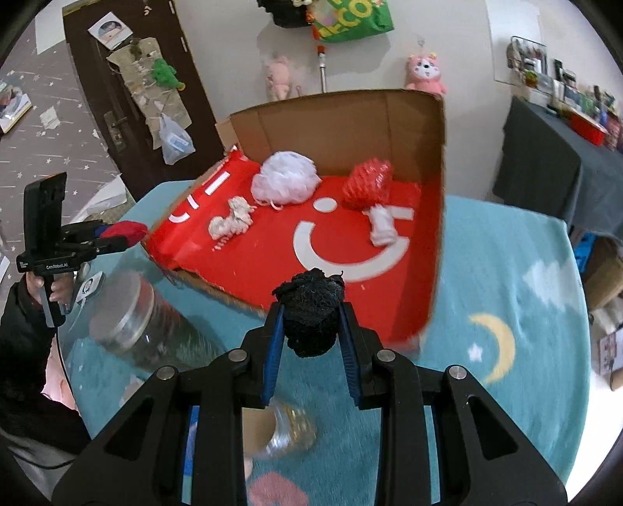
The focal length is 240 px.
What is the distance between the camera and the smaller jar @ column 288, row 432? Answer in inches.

Approximately 3.9 inches

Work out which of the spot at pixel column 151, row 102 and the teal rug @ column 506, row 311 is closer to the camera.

The teal rug @ column 506, row 311

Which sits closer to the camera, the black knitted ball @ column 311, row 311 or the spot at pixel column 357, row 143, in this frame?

The black knitted ball @ column 311, row 311

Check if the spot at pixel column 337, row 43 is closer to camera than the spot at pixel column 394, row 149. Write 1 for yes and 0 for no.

0

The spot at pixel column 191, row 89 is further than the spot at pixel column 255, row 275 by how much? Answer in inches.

Approximately 37.8 inches

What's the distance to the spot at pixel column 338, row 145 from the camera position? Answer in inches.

Approximately 13.3 inches

